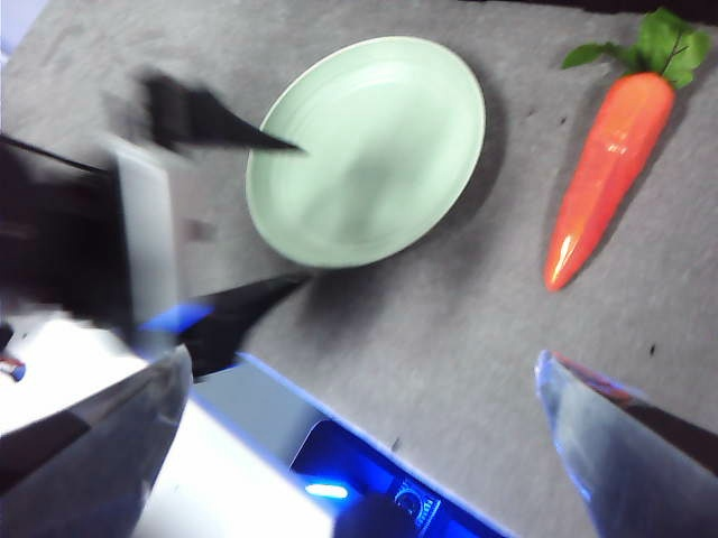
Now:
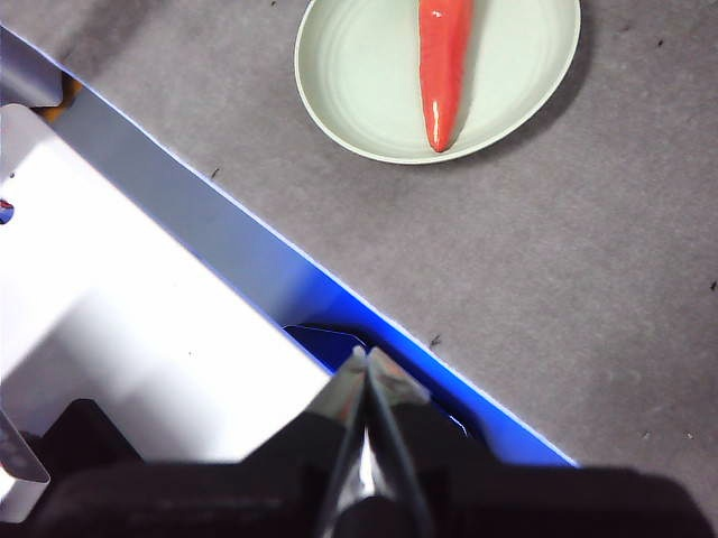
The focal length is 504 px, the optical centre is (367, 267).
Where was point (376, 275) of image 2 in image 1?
[336, 383]
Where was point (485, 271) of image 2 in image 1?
[434, 366]
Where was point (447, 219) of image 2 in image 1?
[393, 318]
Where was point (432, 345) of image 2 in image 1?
[395, 448]
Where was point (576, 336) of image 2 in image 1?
[527, 421]
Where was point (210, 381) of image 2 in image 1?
[196, 512]
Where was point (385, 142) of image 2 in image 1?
[330, 255]
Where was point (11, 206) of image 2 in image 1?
[25, 363]
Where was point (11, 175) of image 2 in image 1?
[25, 334]
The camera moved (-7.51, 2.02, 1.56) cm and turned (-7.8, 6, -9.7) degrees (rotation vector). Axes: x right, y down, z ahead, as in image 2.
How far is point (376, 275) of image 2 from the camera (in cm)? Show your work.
In image 1: (336, 383)
Lens distortion: small
Corrected for the turn = (336, 383) rotated by (7.8, -6, 9.7) degrees = (271, 303)
Shift in x = 271 - 376 = -105 px
Pixels from centre = 271 - 367 = -96 px
Depth = (focal length · move right - pixels from centre · move ahead) / shift = (504 · (-7.51) - (-96) · 1.56) / (-105) = (-3785.04 - (-149.76)) / (-105) = -3635.28 / (-105) = 34.6 cm
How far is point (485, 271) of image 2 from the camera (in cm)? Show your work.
In image 1: (434, 366)
Lens distortion: small
Corrected for the turn = (434, 366) rotated by (7.8, -6, 9.7) degrees = (369, 301)
Shift in x = 369 - 485 = -116 px
Pixels from centre = 369 - 367 = 2 px
Depth = (focal length · move right - pixels from centre · move ahead) / shift = (504 · (-7.51) - 2 · 1.56) / (-116) = (-3785.04 - 3.12) / (-116) = -3788.16 / (-116) = 32.7 cm
